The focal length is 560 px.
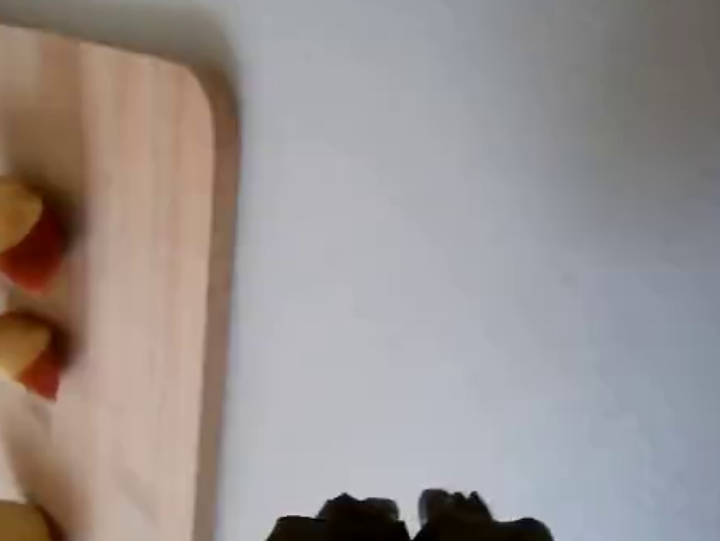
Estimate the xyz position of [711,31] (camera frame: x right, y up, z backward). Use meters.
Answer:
(0.053, 0.037, -0.095)

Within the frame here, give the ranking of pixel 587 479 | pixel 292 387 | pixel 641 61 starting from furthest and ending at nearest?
1. pixel 292 387
2. pixel 587 479
3. pixel 641 61

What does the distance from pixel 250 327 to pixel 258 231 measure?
0.098ft

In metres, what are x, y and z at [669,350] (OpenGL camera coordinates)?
(0.055, -0.014, -0.109)

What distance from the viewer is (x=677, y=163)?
0.10 meters

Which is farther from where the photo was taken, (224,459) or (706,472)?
(224,459)

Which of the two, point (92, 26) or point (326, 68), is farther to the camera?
point (92, 26)

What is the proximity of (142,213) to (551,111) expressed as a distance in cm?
11.2

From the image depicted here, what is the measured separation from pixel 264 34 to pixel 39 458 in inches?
8.29

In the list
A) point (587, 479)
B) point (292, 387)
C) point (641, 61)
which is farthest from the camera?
point (292, 387)

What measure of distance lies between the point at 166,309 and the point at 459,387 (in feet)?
0.29

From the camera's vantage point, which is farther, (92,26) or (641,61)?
(92,26)

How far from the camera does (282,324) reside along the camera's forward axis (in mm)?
154

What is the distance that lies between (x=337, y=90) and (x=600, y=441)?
92 millimetres

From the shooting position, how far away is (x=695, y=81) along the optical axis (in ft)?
0.32

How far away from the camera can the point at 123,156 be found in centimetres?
15.9

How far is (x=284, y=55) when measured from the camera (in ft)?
0.44

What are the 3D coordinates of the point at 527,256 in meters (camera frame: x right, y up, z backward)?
(0.033, 0.003, -0.117)

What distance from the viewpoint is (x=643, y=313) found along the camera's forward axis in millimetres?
110

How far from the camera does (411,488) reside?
146 mm

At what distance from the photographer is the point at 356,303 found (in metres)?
0.14

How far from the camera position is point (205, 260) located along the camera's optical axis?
0.15m

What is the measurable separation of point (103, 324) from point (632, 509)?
158mm
